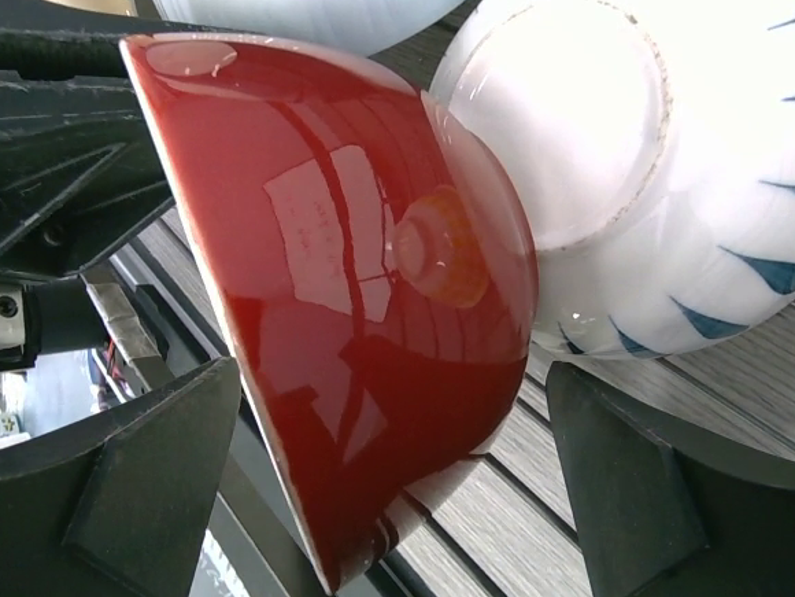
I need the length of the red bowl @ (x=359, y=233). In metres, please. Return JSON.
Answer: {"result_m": 0.095}
